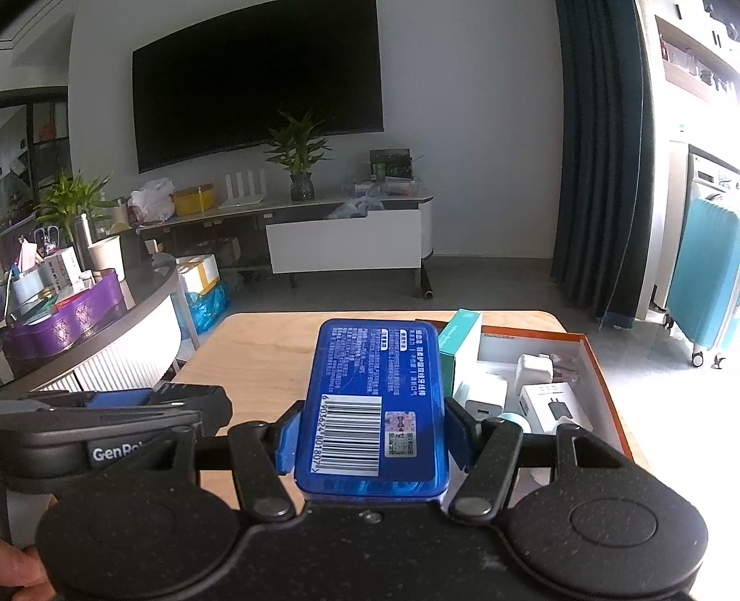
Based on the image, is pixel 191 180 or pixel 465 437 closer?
pixel 465 437

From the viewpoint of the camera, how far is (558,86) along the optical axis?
1.150 metres

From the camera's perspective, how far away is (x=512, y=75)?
1.177 meters

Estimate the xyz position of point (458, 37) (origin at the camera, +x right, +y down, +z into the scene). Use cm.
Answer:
(39.1, -130.6, 112.5)

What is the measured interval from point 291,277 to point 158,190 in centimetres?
81.4

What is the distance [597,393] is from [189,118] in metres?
1.891

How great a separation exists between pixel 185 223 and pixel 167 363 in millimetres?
925

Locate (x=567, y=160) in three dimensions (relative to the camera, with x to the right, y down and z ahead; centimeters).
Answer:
(87.7, -74.0, 124.2)

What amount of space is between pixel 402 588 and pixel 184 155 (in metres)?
1.921

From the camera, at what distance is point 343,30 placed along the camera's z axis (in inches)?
44.16

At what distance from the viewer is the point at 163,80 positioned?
1.192 metres

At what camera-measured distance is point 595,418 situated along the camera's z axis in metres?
0.283

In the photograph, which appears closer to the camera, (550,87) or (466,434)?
(466,434)

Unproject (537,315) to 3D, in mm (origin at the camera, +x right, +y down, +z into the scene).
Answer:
(273, -16, 529)

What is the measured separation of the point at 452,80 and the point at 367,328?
5.244ft

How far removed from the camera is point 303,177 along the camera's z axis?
135.2cm

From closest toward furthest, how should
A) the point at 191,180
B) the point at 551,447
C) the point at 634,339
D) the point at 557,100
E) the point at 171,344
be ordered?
the point at 551,447 < the point at 171,344 < the point at 634,339 < the point at 557,100 < the point at 191,180

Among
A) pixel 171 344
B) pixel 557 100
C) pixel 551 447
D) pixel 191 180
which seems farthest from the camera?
pixel 191 180

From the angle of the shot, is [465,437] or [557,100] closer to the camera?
[465,437]

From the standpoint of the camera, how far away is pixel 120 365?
0.534m

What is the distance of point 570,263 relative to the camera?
1.314m

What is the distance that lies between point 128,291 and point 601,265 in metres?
1.472

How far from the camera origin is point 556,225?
4.970ft
